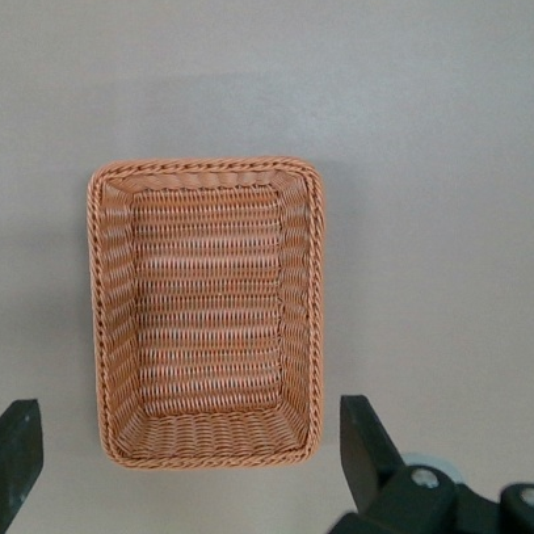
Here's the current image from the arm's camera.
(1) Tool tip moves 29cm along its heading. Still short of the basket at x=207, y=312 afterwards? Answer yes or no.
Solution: yes
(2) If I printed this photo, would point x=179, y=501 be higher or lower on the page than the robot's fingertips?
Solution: lower
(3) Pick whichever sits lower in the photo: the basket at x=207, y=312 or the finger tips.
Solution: the finger tips
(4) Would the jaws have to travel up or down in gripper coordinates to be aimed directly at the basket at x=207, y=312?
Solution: down
